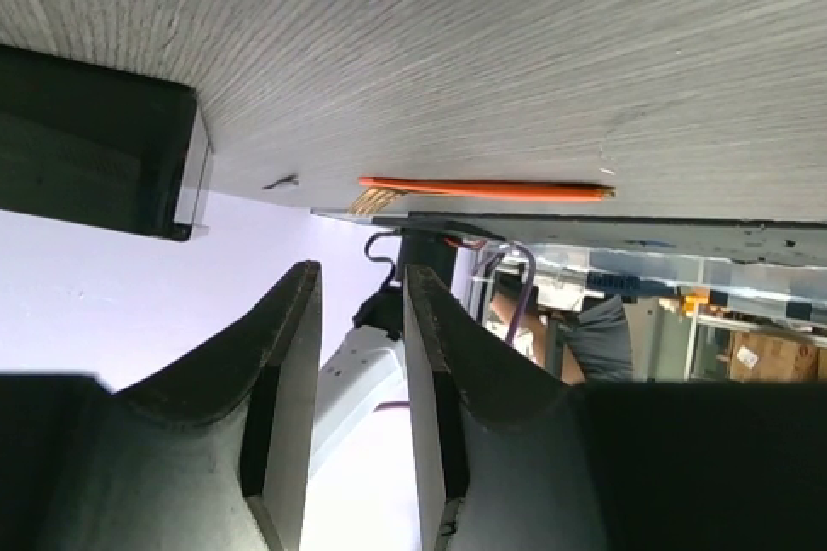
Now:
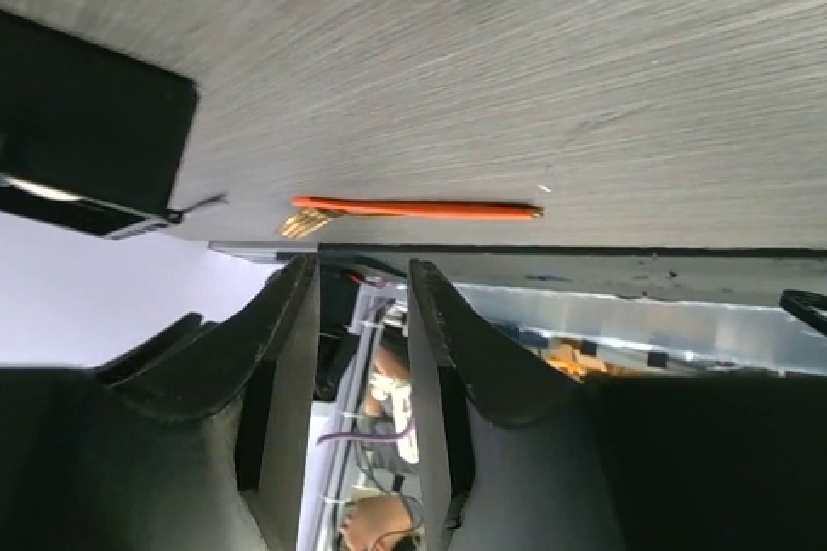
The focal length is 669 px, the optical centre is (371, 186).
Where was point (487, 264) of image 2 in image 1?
[579, 230]
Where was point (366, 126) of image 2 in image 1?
[387, 121]
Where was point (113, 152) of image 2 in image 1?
[117, 175]
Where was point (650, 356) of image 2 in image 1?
[789, 306]
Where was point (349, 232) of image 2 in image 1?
[430, 202]
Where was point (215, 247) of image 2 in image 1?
[317, 212]
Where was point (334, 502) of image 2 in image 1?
hidden
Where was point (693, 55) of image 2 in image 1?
[726, 44]
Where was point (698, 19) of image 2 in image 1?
[716, 5]
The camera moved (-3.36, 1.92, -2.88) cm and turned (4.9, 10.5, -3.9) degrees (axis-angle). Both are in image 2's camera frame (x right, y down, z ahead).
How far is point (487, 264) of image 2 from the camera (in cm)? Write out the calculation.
In image 1: (579, 230)
Lens distortion: small
Corrected for the turn = (579, 230) rotated by (-4.9, -10.5, 3.9) degrees = (447, 295)
Shift in x = 447 - 487 = -40 px
Pixels from centre = 447 - 371 = 76 px
Depth = (focal length * move right - pixels from centre * move ahead) / shift = (669 * (-3.36) - 76 * (-2.88)) / (-40) = (-2247.84 - (-218.88)) / (-40) = -2028.96 / (-40) = 50.7 cm
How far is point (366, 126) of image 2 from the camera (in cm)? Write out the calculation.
In image 1: (387, 121)
Lens distortion: small
Corrected for the turn = (387, 121) rotated by (-4.9, -10.5, 3.9) degrees = (266, 175)
Shift in x = 266 - 366 = -100 px
Pixels from centre = 266 - 371 = -105 px
Depth = (focal length * move right - pixels from centre * move ahead) / shift = (669 * (-3.36) - (-105) * (-2.88)) / (-100) = (-2247.84 - 302.4) / (-100) = -2550.24 / (-100) = 25.5 cm
